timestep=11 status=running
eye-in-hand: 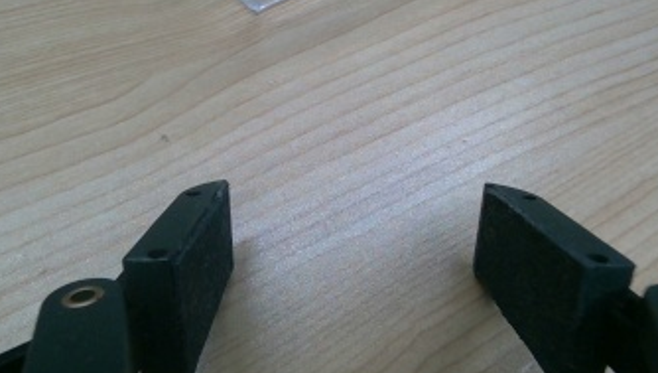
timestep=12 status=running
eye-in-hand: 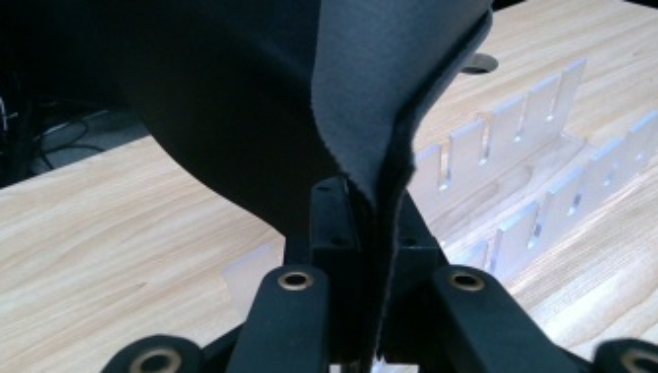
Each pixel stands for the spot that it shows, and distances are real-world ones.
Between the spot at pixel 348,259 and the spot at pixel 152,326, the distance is twenty-nine centimetres.
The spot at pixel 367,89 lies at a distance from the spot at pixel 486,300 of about four centimetres.
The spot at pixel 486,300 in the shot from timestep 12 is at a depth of seven centimetres.
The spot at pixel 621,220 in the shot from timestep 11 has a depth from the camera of sixteen centimetres.
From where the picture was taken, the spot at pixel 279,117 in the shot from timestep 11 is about eighteen centimetres away.
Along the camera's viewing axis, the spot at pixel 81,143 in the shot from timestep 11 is sixteen centimetres out.
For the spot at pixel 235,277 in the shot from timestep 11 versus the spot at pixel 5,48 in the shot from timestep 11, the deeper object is the spot at pixel 5,48 in the shot from timestep 11.
